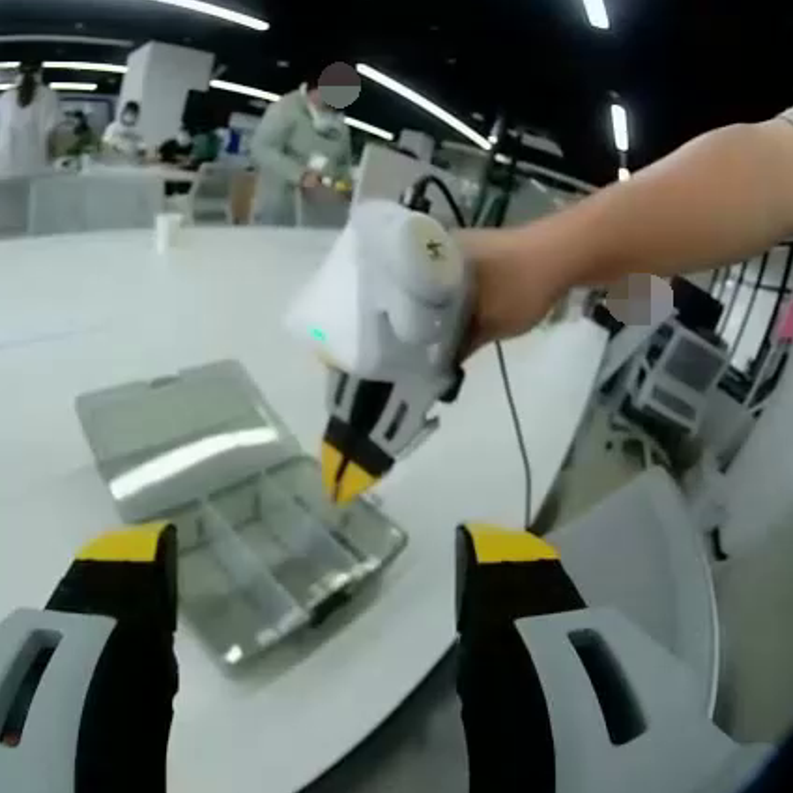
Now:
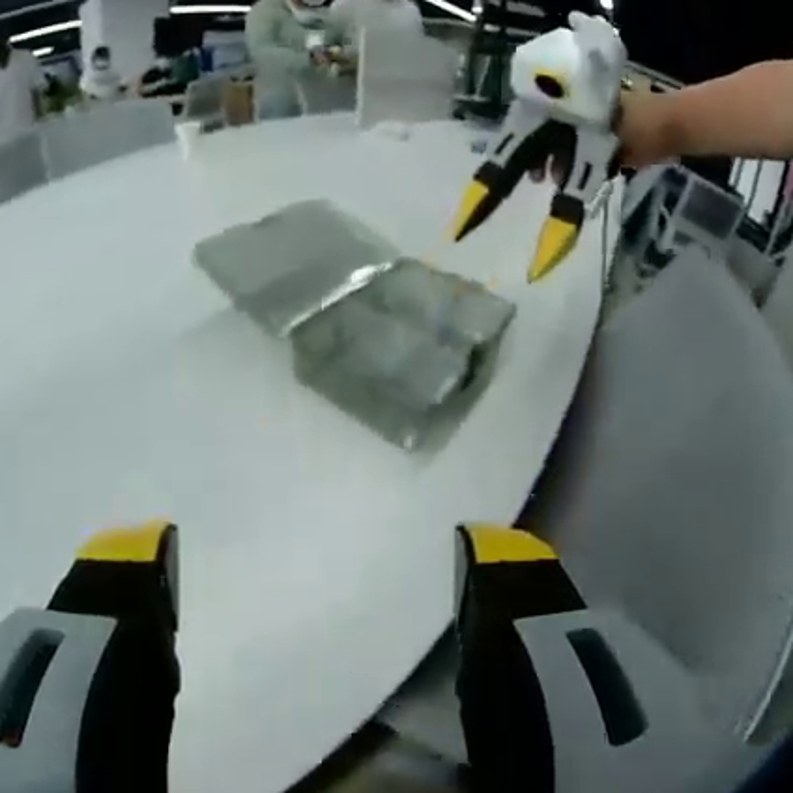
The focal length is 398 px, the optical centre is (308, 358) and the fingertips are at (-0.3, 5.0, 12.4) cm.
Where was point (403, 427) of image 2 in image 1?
[235, 651]
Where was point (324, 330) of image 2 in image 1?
[188, 520]
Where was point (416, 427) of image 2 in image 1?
[250, 654]
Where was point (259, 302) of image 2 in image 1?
[123, 472]
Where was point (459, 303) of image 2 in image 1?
[347, 521]
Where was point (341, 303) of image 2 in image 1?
[212, 495]
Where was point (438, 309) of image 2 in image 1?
[321, 524]
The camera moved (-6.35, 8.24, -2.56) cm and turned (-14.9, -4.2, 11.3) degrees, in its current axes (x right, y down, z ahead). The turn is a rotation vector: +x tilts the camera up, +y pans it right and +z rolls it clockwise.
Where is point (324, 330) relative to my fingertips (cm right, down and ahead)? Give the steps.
In image 1: (188, 520)
Lens distortion: too large to triangulate
Estimated depth ≈ 30.8 cm
Right of the camera = (x - centre x) · depth / focal length = (324 - 308) · 30.8 / 398 = 1.2 cm
Down from the camera = (y - centre y) · depth / focal length = (330 - 358) · 30.8 / 398 = -2.2 cm
From the fingertips = (right, down, depth) - fingertips = (1.2, -2.2, 30.8) - (-0.3, 5.0, 12.4) = (1.5, -7.2, 18.4) cm
Between the fingers? no
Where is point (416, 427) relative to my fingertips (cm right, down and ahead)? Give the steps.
In image 1: (250, 654)
Lens distortion: too large to triangulate
Estimated depth ≈ 24.1 cm
Right of the camera ≈ 6.8 cm
Down from the camera ≈ 4.3 cm
From the fingertips = (right, down, depth) - fingertips = (6.8, 4.3, 24.1) - (-0.3, 5.0, 12.4) = (7.1, -0.7, 11.7) cm
Between the fingers? no
